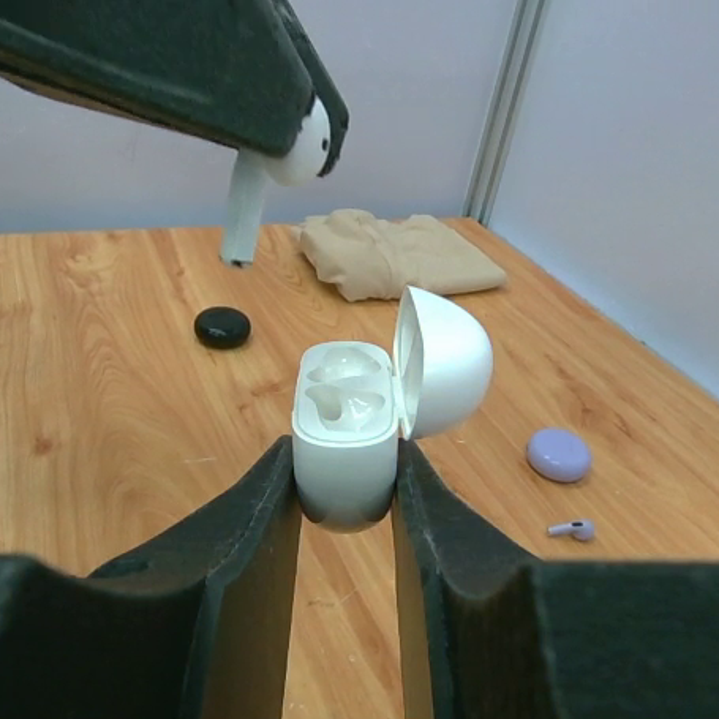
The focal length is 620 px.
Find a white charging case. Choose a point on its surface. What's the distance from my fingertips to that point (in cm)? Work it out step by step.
Where the fingertips would meet: at (347, 453), depth ≈ 14.9 cm
White charging case: at (359, 400), depth ≈ 12.1 cm
Ahead = object depth − fingertip depth = 12.1 − 14.9 = -2.8 cm
Right of the fingertips ≈ 0.3 cm
Down from the fingertips ≈ -1.4 cm
Distance = √(ahead² + right² + down²) = √((-2.8)² + 0.3² + (-1.4)²) = 3.1 cm
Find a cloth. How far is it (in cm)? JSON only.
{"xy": [359, 253], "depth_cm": 63.4}
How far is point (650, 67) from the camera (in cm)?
65.5
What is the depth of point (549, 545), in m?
0.418
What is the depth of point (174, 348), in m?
0.529
